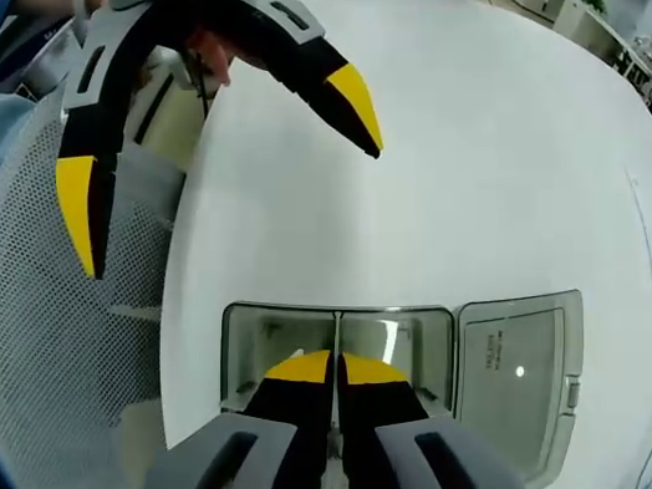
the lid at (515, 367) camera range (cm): 11.8
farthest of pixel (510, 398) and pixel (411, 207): pixel (411, 207)
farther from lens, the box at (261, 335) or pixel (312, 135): pixel (312, 135)
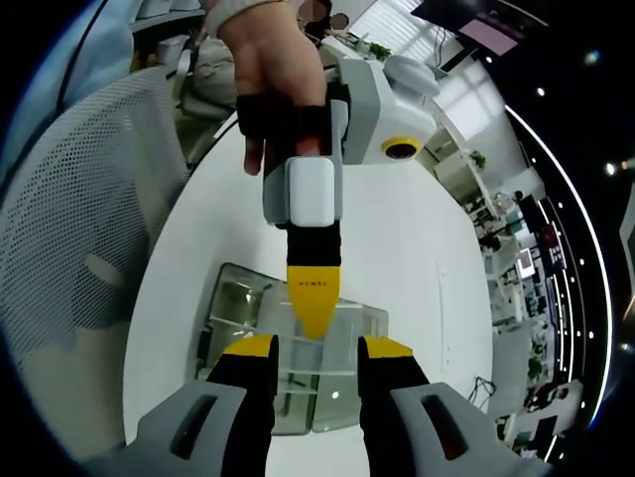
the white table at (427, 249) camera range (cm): 48.6
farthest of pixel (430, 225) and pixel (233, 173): pixel (430, 225)
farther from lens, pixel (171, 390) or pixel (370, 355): pixel (171, 390)
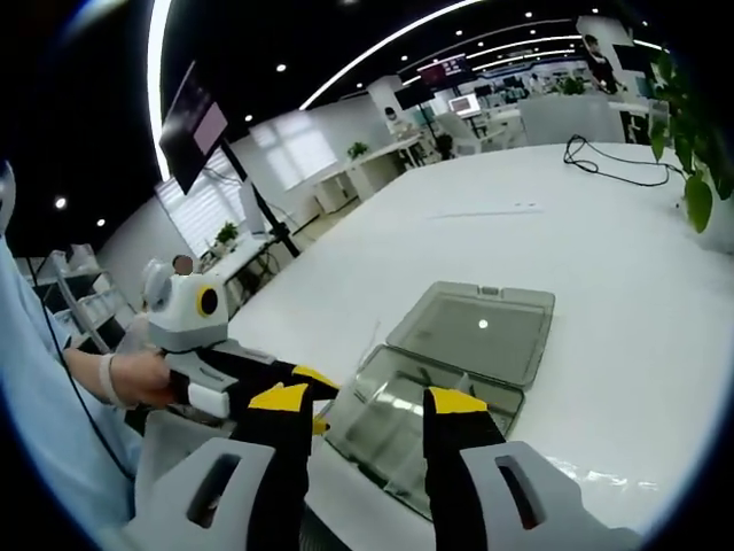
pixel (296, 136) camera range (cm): 444.1
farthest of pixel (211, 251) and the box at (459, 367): pixel (211, 251)
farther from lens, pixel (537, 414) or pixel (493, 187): pixel (493, 187)
